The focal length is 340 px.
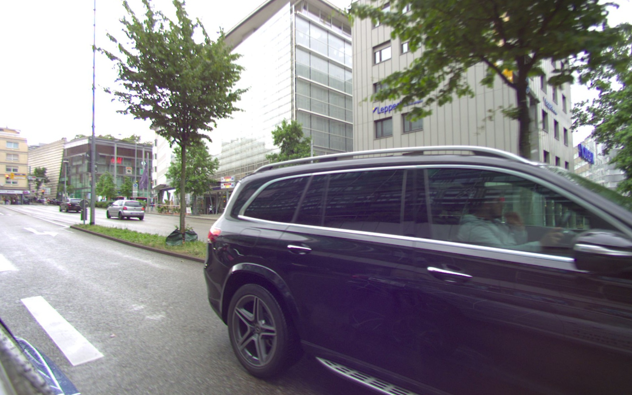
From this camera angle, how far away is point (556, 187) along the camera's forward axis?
160cm

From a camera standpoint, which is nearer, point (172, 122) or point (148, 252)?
point (148, 252)

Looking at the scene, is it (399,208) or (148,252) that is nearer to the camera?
(399,208)

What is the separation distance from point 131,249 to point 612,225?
10824mm

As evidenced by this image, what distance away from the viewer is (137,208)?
24464 millimetres

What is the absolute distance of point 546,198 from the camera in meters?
1.81

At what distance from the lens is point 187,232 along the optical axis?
33.1ft

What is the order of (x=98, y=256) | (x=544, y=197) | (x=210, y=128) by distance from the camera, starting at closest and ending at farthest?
(x=544, y=197)
(x=98, y=256)
(x=210, y=128)

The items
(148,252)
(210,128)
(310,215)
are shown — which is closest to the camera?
(310,215)

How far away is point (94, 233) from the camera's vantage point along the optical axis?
13.5m

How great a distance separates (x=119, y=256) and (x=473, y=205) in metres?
8.92

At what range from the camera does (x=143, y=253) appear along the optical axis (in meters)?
9.09

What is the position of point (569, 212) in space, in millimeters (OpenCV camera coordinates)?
(1173, 68, 1571)

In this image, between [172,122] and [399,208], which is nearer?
[399,208]

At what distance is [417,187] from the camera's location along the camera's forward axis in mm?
2204

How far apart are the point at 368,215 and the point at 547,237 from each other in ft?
5.77

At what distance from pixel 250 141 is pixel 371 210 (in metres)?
40.8

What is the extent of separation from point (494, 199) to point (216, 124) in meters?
11.3

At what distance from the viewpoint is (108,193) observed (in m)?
58.5

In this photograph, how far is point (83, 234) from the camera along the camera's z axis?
45.4ft

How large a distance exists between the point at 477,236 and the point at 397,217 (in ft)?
2.68

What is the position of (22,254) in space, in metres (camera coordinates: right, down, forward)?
(-7.98, 1.51, 9.12)

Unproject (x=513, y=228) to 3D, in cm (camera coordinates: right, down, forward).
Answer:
(167, 26, 286)
